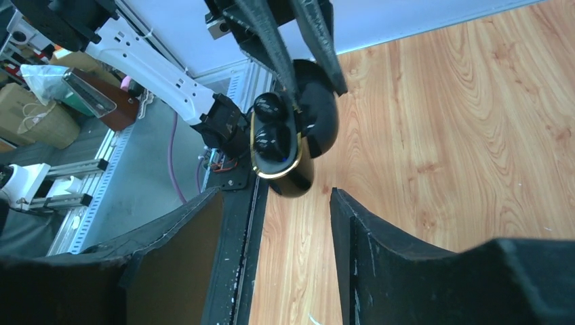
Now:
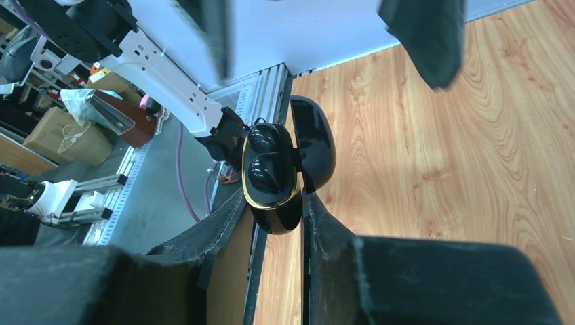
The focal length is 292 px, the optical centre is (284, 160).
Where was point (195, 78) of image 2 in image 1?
[182, 61]
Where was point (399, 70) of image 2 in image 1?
[394, 66]
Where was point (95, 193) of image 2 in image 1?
[72, 178]
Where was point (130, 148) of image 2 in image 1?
[110, 132]
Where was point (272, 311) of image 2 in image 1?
[270, 297]
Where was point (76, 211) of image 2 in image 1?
[50, 197]
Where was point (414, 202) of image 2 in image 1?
[409, 193]
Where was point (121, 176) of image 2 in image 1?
[101, 161]
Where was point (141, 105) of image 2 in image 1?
[122, 86]
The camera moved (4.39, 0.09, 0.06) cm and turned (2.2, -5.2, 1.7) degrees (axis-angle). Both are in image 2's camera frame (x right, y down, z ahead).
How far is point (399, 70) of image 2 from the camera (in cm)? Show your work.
In image 1: (394, 66)
Lens distortion: small
Without the rotation = (394, 66) rotated by (-2.2, 5.2, -1.7) degrees = (421, 71)
Shift in x = 421 - 399 = 22 px
Pixels from centre = 421 - 284 = 137 px
Depth = (focal length * move right - pixels from centre * move ahead) / shift = (292 * 4.39 - 137 * 0.06) / 22 = (1281.88 - 8.22) / 22 = 1273.66 / 22 = 57.9 cm
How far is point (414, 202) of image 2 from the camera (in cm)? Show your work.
In image 1: (409, 193)
Lens distortion: small
Without the rotation = (409, 193) rotated by (-2.2, 5.2, -1.7) degrees = (444, 202)
Shift in x = 444 - 414 = 30 px
Pixels from centre = 444 - 284 = 160 px
Depth = (focal length * move right - pixels from centre * move ahead) / shift = (292 * 4.39 - 160 * 0.06) / 30 = (1281.88 - 9.6) / 30 = 1272.28 / 30 = 42.4 cm
